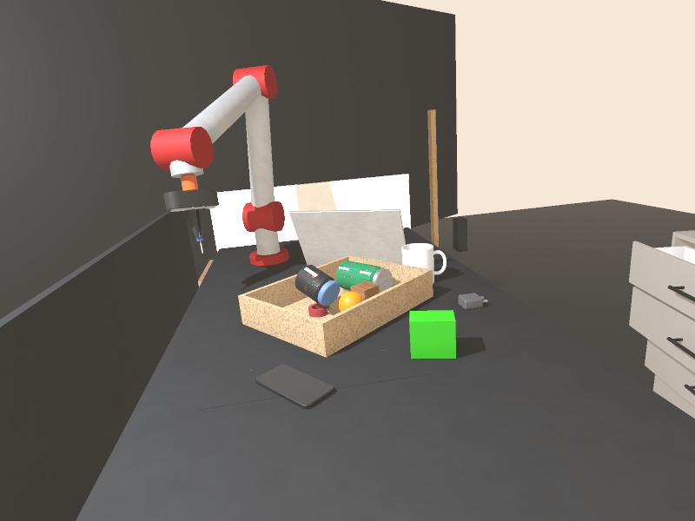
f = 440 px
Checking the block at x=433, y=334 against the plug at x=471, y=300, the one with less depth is the block.
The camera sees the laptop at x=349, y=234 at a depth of 1.4 meters.
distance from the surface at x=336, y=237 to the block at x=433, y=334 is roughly 0.6 meters
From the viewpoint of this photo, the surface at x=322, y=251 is 1.5 meters away.
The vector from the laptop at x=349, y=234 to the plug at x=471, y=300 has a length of 0.5 meters.
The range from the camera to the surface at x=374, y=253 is 1.4 meters.
